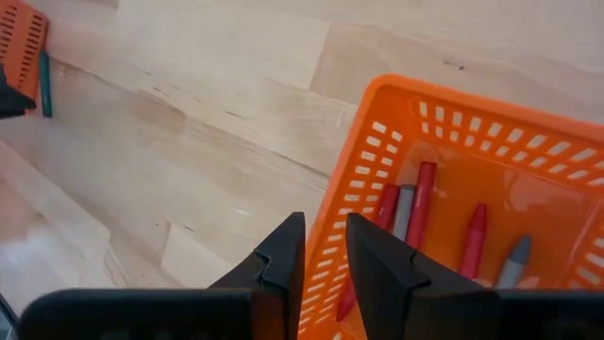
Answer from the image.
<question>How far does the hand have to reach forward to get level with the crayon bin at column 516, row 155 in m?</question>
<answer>0.034</answer>
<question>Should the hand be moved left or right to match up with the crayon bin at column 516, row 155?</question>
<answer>right</answer>
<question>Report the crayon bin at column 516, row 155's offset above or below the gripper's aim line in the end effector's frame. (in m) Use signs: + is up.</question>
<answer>0.015</answer>
